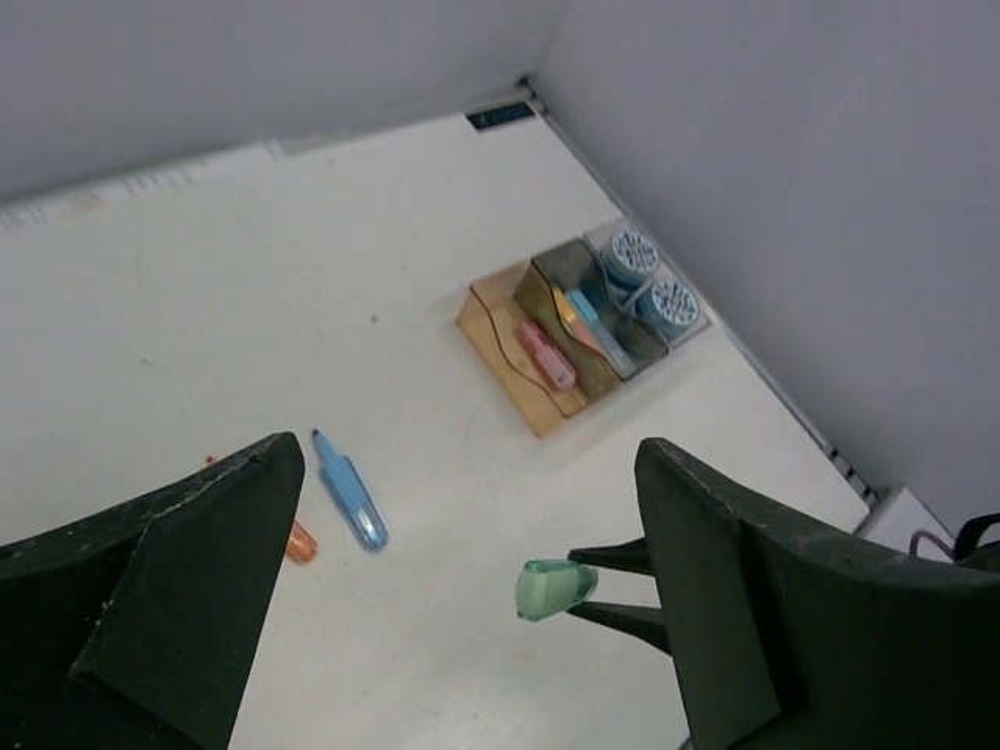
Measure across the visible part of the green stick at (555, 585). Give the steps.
Physical size ≈ 2.4 cm
Edge pixels: (555, 560), (557, 613)
Size in pixels = √((557 − 555)² + (613 − 560)²) = 53 px
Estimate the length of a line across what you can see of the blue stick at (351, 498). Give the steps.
Physical size ≈ 11.9 cm
Edge pixels: (314, 428), (379, 550)
Size in pixels = √((379 − 314)² + (550 − 428)²) = 138 px
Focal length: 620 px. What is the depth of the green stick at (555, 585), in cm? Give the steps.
Depth = focal length × physical size / size in pixels = 620 × 2.4 / 53 = 28.1 cm
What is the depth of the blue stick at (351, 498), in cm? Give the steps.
Depth = focal length × physical size / size in pixels = 620 × 11.9 / 138 = 53.5 cm
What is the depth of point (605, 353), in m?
0.673
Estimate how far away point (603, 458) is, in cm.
63.1
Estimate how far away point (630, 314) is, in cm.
67.3
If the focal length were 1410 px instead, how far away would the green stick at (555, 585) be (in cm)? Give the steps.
Depth = focal length × physical size / size in pixels = 1410 × 2.4 / 53 = 63.8 cm
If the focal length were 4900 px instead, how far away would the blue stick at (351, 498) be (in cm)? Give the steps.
Depth = focal length × physical size / size in pixels = 4900 × 11.9 / 138 = 422.5 cm
